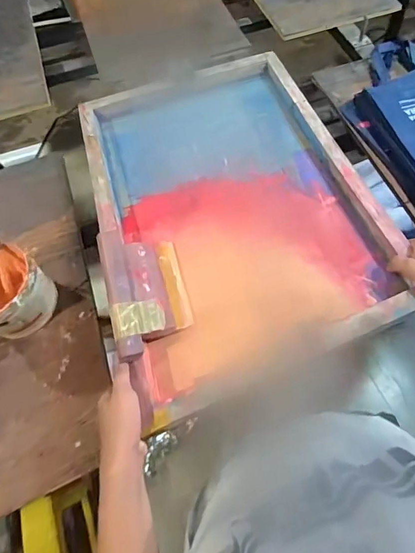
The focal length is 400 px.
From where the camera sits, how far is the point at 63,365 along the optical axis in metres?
0.736

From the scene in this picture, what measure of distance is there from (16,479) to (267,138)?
0.667m

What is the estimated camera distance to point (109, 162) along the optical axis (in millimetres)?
812

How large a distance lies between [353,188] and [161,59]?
735 millimetres

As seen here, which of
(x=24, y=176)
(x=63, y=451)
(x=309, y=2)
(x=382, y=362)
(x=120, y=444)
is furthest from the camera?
(x=382, y=362)

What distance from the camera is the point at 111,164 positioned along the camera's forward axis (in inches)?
31.87

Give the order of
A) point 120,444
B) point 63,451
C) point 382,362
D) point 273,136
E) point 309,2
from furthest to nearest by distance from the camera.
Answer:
point 382,362 > point 309,2 > point 273,136 > point 63,451 > point 120,444

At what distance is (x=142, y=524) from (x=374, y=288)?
0.411 m

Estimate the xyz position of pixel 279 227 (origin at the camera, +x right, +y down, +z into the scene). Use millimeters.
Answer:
(131, -92, 698)

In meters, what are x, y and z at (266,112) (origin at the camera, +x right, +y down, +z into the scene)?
(0.127, -0.358, 0.796)

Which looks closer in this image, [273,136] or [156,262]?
[156,262]

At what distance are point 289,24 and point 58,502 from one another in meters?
1.446

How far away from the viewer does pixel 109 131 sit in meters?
0.839

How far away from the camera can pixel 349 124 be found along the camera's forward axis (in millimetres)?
828

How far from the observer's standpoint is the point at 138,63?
105.4 cm

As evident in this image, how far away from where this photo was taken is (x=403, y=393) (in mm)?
1514

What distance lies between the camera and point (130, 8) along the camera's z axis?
3.578ft

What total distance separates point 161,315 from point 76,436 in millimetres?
233

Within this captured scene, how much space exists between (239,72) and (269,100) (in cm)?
11.9

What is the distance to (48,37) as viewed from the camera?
2.115 metres

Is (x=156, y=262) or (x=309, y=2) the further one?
(x=309, y=2)

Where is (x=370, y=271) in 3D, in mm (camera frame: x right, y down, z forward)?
(266, -12, 623)
